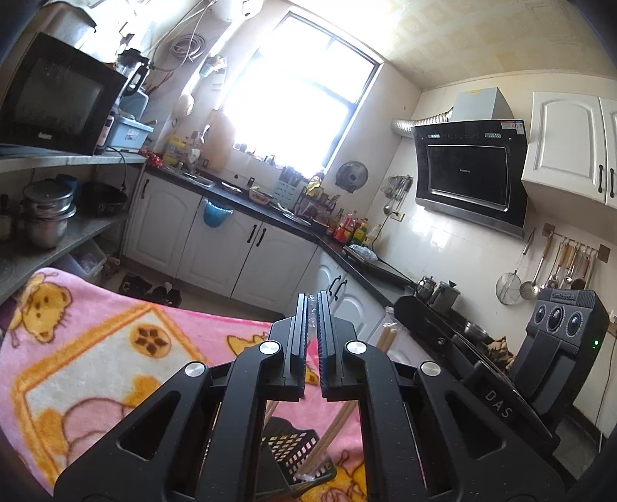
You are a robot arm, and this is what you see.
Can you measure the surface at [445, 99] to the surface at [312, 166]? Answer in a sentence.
The Euclidean distance from the surface at [445, 99] to the surface at [312, 166] measures 4.9 feet.
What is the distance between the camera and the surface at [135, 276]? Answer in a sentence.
The surface at [135, 276] is at a depth of 4.2 feet.
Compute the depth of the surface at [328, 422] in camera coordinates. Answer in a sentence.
The camera sees the surface at [328, 422] at a depth of 1.3 feet.
